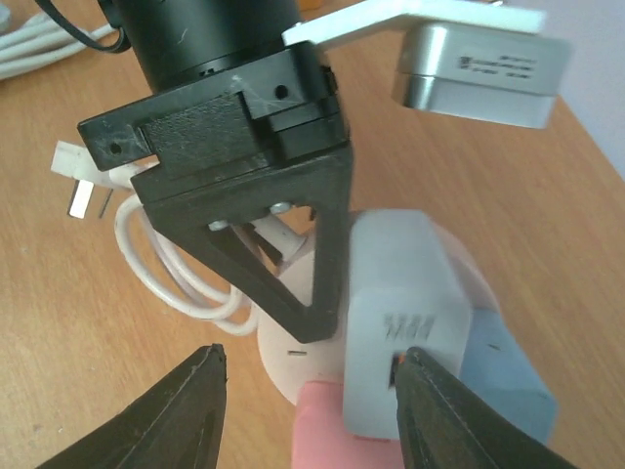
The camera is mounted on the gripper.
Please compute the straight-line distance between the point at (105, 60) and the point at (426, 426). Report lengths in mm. It comes to 404 millimetres.
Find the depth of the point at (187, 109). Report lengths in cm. It's about 9.2 centimetres away.
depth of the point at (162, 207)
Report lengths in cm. Looks like 11.4 centimetres.
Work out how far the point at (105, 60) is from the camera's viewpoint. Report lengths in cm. The camera is 35.4 centimetres from the point at (105, 60).
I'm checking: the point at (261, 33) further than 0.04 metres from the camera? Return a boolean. True
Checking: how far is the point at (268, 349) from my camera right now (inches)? It's roughly 6.3 inches from the lens.
